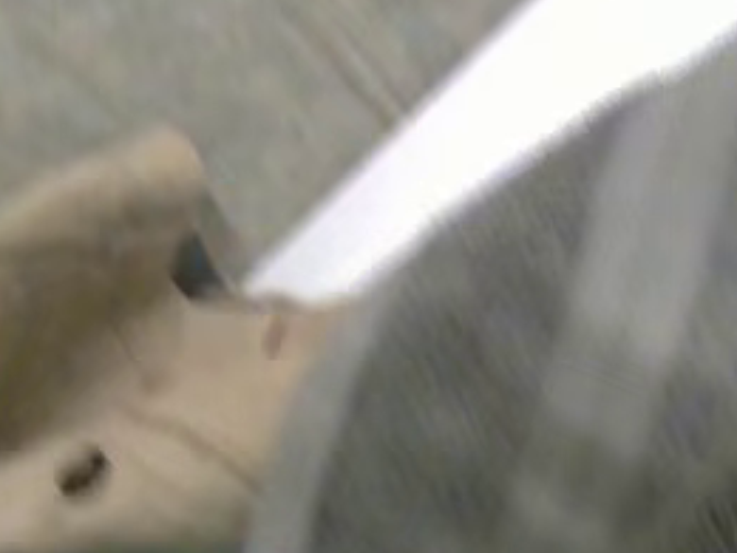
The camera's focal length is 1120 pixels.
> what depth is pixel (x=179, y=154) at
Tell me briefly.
I'd say 508 mm.
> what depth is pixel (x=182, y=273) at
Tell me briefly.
I'd say 537 mm.
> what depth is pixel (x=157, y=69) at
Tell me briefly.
I'd say 535 mm.
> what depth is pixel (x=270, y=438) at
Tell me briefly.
I'd say 321 mm.
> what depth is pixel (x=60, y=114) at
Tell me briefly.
I'd say 521 mm.
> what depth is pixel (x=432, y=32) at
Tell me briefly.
I'd say 590 mm.
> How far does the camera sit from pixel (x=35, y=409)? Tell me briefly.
The camera is 454 mm from pixel (x=35, y=409).
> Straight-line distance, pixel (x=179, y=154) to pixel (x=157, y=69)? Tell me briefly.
I get 54 mm.
